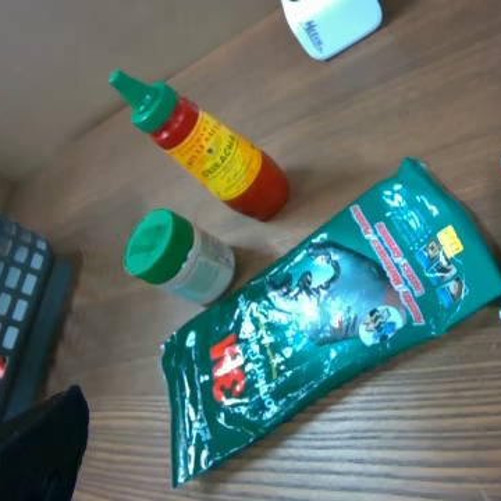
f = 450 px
If you crop this photo from the top edge downward, is the bottle at (242, 176) the last of the two to be cut away, compared with the green pouch?
=> no
Which direction, right or left from the camera's perspective, does the bottle at (242, 176) travel if someone pushes it directly toward the green pouch?
=> right
In a horizontally flipped print of this photo, which half, left or right, should you tell a friend to check for the green lid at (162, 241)?
=> right
Swinging the camera right or left: which one points it more at the green pouch?
=> right
Splitting the photo down the middle, which half would be safe to throw away if the green lid is needed, left or right?
=> right
